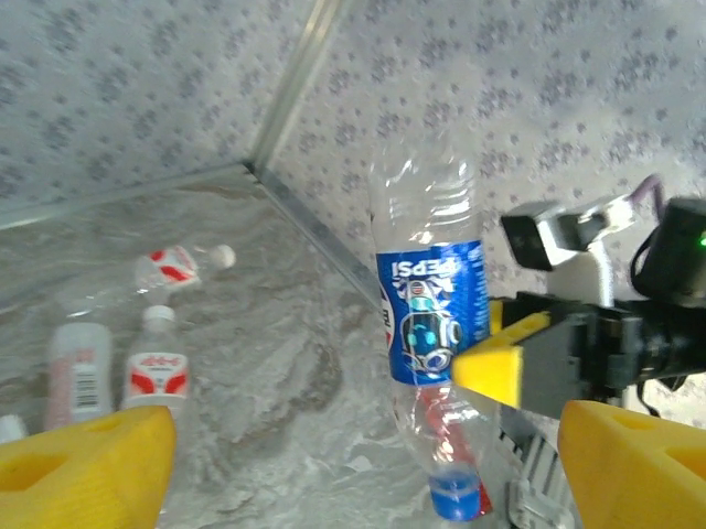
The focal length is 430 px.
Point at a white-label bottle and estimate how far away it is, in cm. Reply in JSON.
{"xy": [78, 380], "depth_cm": 39.9}
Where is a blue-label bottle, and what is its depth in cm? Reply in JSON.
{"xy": [430, 320], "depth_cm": 24.0}
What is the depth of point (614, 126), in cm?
54.7
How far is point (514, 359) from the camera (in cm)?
23.2
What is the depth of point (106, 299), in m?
0.52
